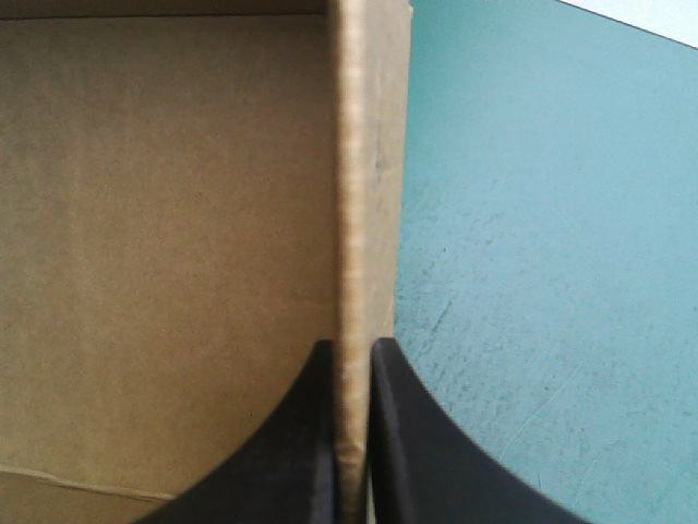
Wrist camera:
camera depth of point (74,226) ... 0.193 m
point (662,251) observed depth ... 0.386 m
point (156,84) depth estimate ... 0.183 m
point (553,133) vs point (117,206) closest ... Point (117,206)
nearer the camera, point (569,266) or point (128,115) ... Point (128,115)
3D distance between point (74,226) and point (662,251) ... 0.375 m
